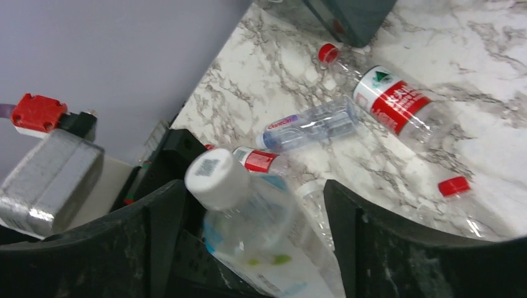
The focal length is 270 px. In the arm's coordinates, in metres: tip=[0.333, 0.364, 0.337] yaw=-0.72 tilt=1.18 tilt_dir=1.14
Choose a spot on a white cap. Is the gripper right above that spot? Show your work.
White cap: pixel (217, 180)
Going straight down, the gripper lands at: (253, 183)
Error right in the picture ≈ -0.008 m
Error up in the picture ≈ 0.001 m
Picture right, in the arm's axes = (cos(yaw), sin(yaw)) = (cos(-0.72), sin(-0.72)) = (0.752, -0.659)
Picture up, in the arm's axes = (-sin(yaw), cos(yaw)) = (0.659, 0.752)
Move = error right · picture right + error up · picture up = -0.008 · (0.752, -0.659) + 0.001 · (0.659, 0.752) = (-0.005, 0.006) m
New position = tip + move = (0.333, 0.364) + (-0.005, 0.006) = (0.328, 0.370) m
Length of the move = √((-0.005)² + 0.006²) = 0.008 m
Lined up (within 0.02 m)? 0.008 < 0.02, so yes
